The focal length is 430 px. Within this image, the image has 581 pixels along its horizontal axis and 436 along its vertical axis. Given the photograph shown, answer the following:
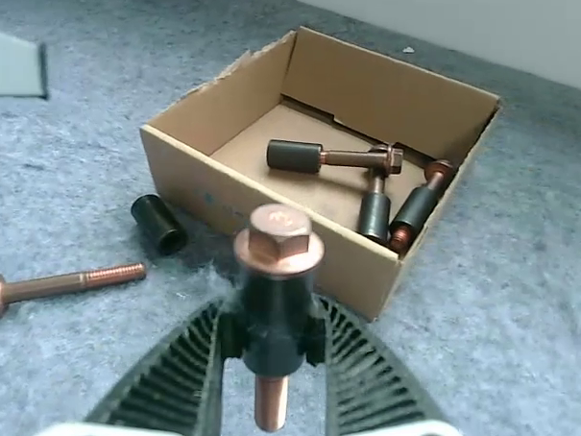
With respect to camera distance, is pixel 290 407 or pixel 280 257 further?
pixel 290 407

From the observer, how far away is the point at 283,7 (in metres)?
0.46

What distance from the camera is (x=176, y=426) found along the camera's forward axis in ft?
0.26

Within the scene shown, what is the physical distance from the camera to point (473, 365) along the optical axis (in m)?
0.20

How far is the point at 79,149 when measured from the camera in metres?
0.30

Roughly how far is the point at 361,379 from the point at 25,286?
7.35 inches

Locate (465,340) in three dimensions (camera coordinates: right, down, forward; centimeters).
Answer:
(8.6, 6.0, 21.1)

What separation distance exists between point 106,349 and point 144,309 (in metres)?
0.02

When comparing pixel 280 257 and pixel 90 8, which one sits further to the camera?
pixel 90 8

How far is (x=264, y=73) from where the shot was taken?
30.3 cm

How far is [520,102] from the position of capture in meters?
0.36

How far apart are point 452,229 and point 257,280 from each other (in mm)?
192

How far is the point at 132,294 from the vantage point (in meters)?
0.22

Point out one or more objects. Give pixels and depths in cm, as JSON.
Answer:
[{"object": "held sleeved bolt", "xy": [278, 241], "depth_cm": 9.6}, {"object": "loose cylindrical sleeve", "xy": [159, 225], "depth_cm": 23.3}, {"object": "loose threaded metal bolt", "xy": [65, 282], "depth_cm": 21.6}]

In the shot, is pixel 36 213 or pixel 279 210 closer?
pixel 279 210

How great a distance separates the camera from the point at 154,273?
0.758 ft

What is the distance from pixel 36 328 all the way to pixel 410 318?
0.593ft

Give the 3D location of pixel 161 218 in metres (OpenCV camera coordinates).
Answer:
(-0.070, 0.000, 0.237)
